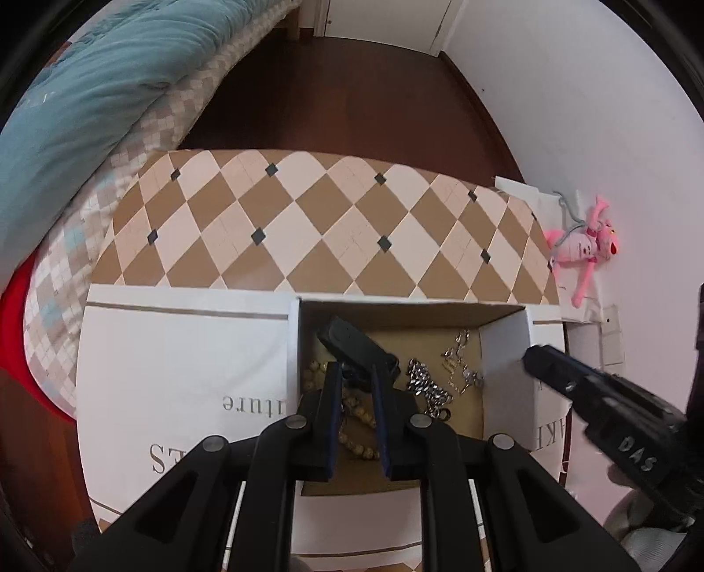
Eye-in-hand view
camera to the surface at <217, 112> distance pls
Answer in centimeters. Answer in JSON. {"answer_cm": 83.9}
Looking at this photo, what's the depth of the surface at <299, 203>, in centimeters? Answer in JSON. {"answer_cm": 25.6}
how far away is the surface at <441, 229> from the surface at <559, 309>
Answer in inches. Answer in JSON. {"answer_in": 7.8}
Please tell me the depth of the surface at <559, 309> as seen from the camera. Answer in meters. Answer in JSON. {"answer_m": 0.282}
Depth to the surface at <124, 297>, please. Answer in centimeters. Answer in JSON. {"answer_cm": 19.7}
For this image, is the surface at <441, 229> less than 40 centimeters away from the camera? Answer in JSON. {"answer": true}
